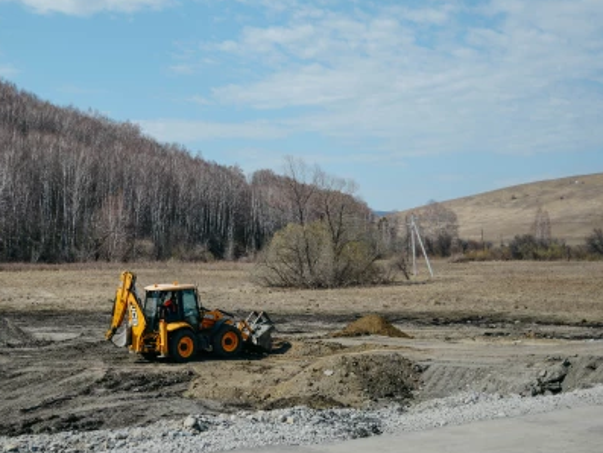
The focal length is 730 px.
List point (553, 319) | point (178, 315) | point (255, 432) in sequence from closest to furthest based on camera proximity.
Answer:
1. point (255, 432)
2. point (178, 315)
3. point (553, 319)

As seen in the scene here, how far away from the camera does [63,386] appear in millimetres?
16840

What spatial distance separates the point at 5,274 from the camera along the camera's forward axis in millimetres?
60155

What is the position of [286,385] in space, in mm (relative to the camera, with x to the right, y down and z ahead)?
(-365, 3655, 16996)

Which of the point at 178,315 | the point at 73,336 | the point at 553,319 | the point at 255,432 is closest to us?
the point at 255,432

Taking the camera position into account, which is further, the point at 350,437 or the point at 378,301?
the point at 378,301

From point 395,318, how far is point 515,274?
32.3 meters

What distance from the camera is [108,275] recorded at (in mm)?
60564

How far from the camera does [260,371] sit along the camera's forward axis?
62.0 feet

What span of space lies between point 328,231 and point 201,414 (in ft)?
127

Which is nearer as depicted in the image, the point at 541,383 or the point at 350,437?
the point at 350,437

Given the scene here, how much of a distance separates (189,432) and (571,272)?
58.4 m

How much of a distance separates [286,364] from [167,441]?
28.1ft

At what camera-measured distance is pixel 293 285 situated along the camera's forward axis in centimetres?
5235

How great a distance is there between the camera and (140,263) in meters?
76.6

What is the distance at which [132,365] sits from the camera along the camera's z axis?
2001 cm

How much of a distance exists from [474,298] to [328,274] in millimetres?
11785

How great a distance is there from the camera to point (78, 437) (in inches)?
473

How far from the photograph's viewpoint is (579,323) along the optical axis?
32496 mm

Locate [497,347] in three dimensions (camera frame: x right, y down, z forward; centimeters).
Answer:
(582, 359, 2251)

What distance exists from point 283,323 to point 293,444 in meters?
21.4

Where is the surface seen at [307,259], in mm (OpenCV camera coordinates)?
(397, 2303, 51848)

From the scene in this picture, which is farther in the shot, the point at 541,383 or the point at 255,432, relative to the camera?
the point at 541,383
